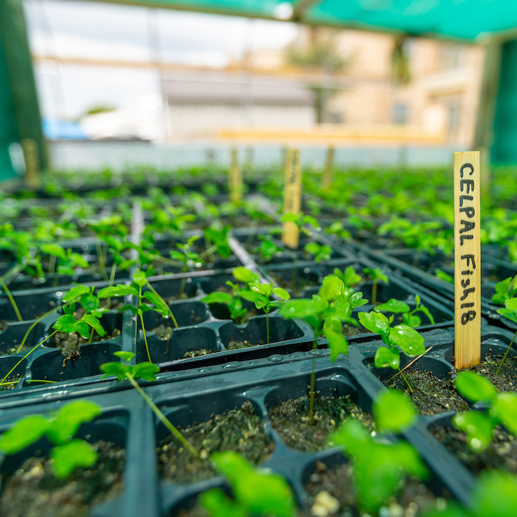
Q1. Give the depth of the seedling stem at 161,415 relative to the camera.
A1. 199 millimeters.

Q2. point 240,340 vs the green seedling at 325,319, which is further away
A2. Point 240,340.

Q3. Tell me how far into the scene the bamboo stake at 467,258 sits, measured from the camera.
A3. 243 millimeters.

Q4. How far does point 271,375 lie from the point of view of this shot?
A4. 231 millimeters.

Q5. Work out how far point 243,439 is from the camera's viewpoint.
A5. 213 millimeters.

Q6. Is point 323,402 less than 100 millimeters out from the lens?
A6. No.

Q7. How long would a straight line from the seedling stem at 161,415 to the bamboo stake at 467,258 be?
A7. 183 millimeters.

